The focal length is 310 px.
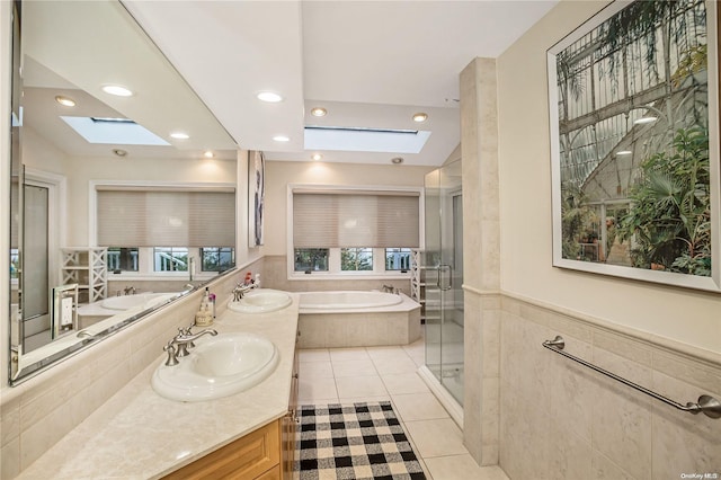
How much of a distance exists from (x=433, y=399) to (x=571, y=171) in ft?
7.12

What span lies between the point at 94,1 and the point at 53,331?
1.14 meters

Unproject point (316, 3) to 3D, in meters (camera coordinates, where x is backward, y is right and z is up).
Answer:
(-1.44, -0.21, 1.09)

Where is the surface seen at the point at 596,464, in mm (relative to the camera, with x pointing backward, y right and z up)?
(-1273, 966, -920)

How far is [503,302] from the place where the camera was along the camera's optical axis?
1869 millimetres

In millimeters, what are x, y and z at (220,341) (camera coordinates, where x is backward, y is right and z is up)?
(-1666, -751, -546)

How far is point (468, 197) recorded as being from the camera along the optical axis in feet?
6.60

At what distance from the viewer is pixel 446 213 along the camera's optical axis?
2.82m

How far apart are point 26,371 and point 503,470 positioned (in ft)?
7.51

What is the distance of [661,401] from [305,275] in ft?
13.4

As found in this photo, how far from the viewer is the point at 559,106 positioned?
1428 millimetres

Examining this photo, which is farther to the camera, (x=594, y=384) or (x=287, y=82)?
(x=287, y=82)

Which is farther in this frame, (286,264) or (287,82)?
(286,264)

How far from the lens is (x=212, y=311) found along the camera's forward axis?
2109 mm

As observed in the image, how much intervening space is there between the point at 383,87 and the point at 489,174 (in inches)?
39.0

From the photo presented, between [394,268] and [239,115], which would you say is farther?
[394,268]

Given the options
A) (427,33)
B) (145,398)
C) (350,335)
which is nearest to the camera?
(145,398)

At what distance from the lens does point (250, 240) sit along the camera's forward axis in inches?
136

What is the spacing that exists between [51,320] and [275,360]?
779 millimetres

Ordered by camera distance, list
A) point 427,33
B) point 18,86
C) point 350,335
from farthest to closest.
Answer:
point 350,335 > point 427,33 > point 18,86

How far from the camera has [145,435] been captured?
0.92m

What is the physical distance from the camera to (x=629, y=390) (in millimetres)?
1149

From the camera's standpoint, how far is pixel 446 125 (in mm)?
3537
